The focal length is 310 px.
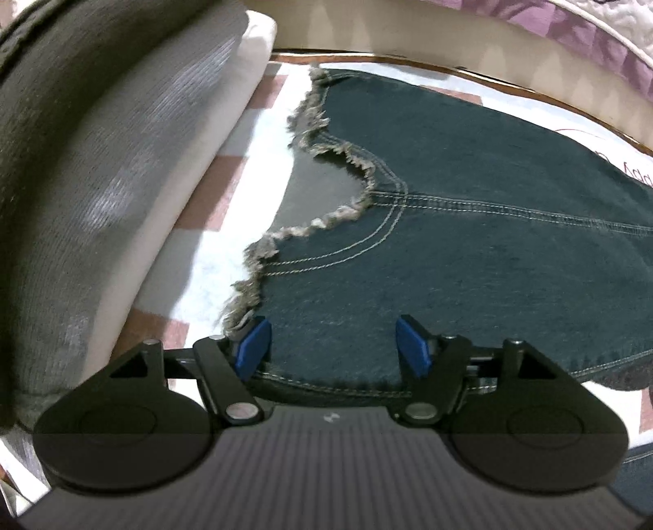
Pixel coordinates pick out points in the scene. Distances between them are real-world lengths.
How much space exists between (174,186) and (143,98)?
65mm

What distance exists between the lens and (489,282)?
17.2cm

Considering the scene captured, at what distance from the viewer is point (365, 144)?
21.7cm

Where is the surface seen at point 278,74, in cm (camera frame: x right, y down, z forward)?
(-5.6, -19.2, 28.7)

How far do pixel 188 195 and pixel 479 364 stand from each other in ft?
0.667

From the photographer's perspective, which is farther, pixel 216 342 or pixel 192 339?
pixel 192 339

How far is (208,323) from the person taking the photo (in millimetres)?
171

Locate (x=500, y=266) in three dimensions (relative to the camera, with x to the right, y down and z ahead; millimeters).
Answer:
(110, 9, 177)

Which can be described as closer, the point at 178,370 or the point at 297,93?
the point at 178,370

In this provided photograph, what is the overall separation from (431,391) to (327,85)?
254 millimetres

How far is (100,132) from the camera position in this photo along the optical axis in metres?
0.098

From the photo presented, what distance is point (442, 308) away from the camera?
0.166m

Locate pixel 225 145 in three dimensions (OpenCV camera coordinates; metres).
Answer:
(-0.088, -0.090, 0.237)

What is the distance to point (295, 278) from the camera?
175 mm

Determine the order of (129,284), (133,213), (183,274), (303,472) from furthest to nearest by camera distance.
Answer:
(183,274) > (129,284) > (133,213) > (303,472)

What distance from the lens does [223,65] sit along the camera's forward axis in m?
0.171

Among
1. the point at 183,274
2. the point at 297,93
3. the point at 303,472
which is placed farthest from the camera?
the point at 297,93

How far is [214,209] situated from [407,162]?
14.3 centimetres

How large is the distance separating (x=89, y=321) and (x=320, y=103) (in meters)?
0.228

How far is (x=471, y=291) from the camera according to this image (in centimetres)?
17.0

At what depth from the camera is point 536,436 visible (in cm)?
4.4

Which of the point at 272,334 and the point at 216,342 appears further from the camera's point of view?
the point at 272,334

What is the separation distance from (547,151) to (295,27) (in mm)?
302
